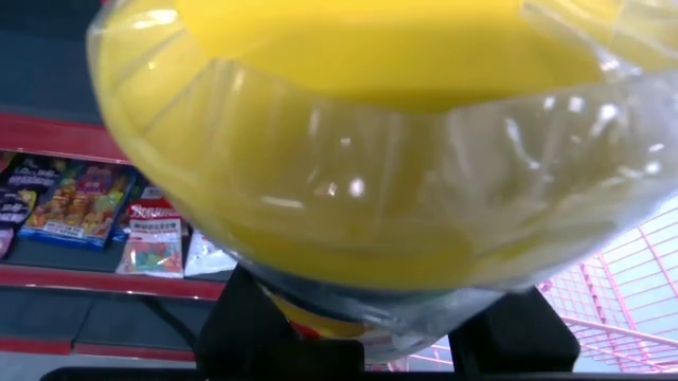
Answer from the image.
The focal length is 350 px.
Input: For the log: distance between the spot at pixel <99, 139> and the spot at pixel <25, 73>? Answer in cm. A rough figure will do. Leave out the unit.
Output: 14
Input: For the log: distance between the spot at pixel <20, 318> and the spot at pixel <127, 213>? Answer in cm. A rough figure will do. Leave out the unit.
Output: 56
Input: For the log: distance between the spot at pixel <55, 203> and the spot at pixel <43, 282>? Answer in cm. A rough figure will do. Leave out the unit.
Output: 16
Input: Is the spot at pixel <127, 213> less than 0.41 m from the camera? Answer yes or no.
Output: no
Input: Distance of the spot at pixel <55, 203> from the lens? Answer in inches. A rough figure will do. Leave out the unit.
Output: 29
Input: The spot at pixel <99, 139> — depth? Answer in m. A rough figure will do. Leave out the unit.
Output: 0.37
